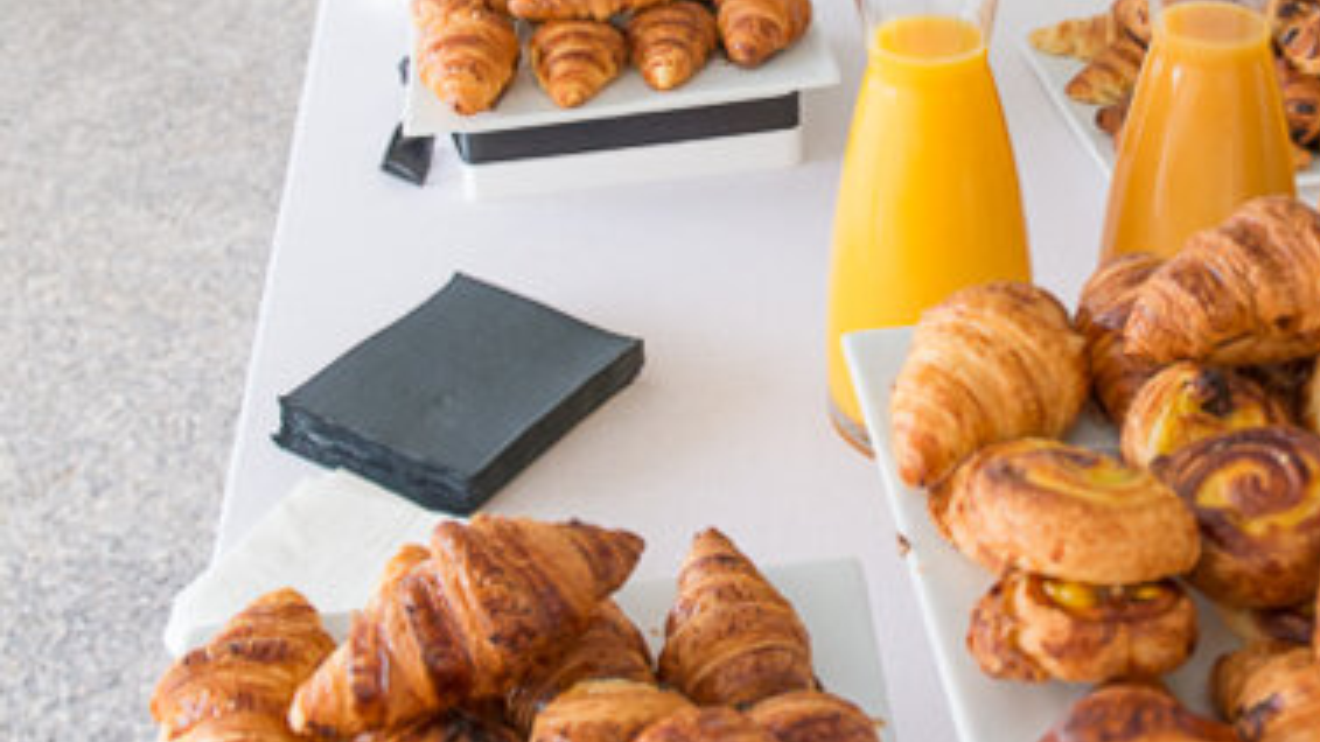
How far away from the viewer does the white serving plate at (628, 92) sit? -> The depth is 4.9 feet.
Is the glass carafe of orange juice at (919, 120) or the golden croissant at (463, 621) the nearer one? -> Looks like the golden croissant.
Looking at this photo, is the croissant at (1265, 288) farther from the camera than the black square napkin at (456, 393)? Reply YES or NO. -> NO.
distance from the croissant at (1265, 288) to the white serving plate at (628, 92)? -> Roughly 1.9 feet in a straight line.
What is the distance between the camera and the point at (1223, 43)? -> That's 4.1 feet.
